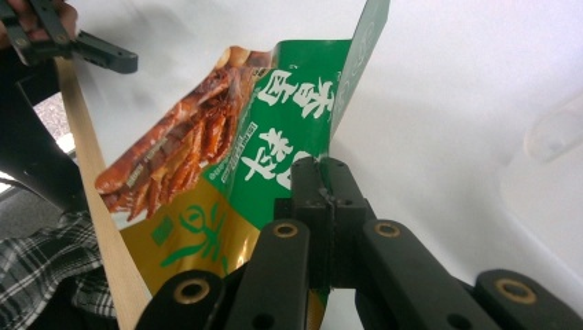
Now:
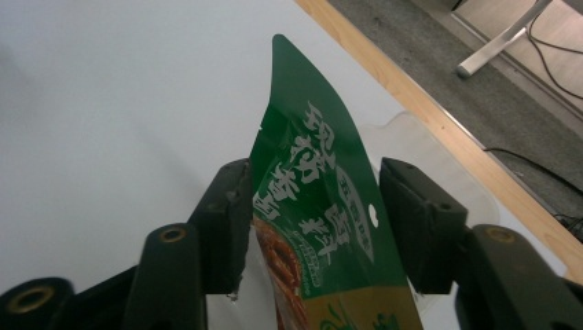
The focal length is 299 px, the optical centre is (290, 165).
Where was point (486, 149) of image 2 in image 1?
out of view
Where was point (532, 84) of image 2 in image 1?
out of view
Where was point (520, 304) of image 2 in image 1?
on the gripper
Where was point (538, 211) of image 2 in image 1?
out of view
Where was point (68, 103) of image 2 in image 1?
[264, 22]
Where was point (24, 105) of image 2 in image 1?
[222, 30]
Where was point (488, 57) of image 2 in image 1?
out of view
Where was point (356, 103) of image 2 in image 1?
out of view
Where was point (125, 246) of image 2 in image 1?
[357, 171]
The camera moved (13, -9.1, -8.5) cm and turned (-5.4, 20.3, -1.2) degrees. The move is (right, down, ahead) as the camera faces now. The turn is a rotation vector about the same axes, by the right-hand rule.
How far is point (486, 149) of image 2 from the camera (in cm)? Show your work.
Match in image 1: out of view, so can't triangulate
Depth ≈ 118.7 cm
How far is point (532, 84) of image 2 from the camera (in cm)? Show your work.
Match in image 1: out of view, so can't triangulate
Depth ≈ 136.1 cm
